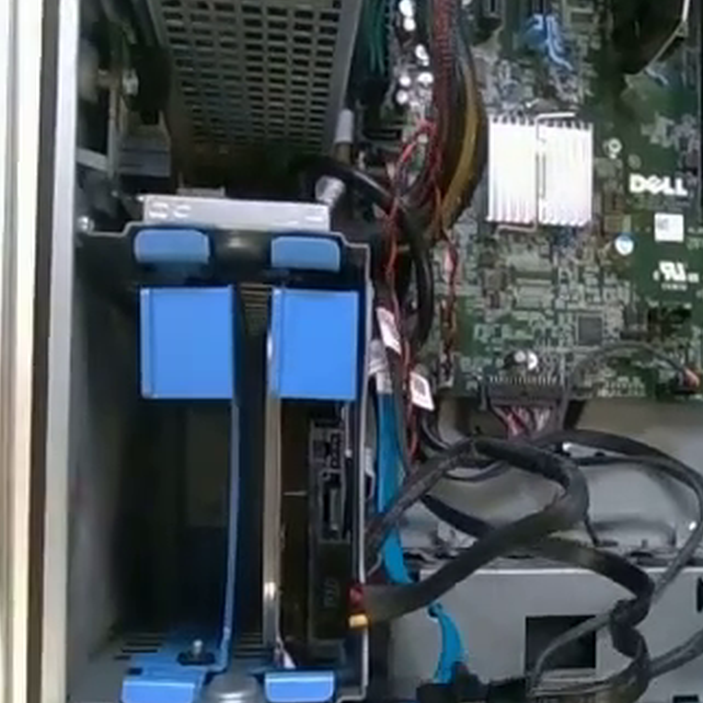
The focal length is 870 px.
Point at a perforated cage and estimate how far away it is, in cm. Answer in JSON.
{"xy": [259, 53], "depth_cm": 23.6}
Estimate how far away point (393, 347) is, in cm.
29.2
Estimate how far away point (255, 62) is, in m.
0.241
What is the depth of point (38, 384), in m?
0.188
